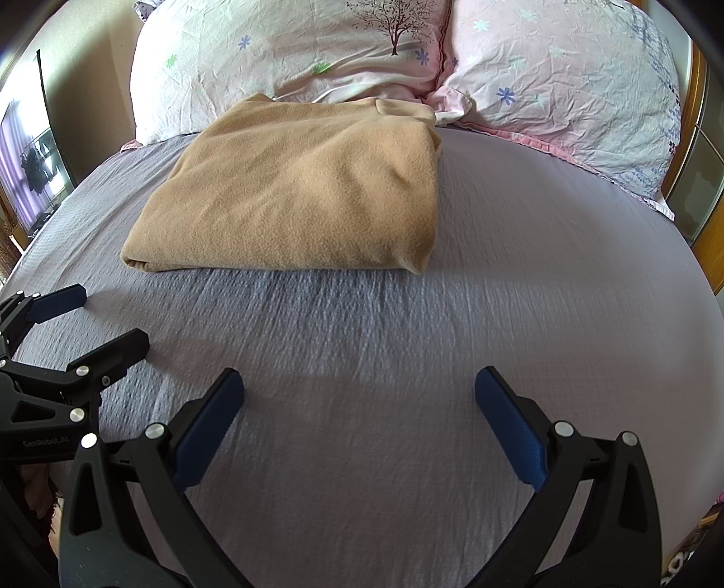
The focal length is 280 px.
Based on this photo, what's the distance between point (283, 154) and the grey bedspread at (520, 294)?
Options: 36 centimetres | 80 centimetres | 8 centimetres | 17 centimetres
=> 17 centimetres
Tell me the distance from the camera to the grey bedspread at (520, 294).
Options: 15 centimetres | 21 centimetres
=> 15 centimetres
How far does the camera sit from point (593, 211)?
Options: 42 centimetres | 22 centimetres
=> 22 centimetres
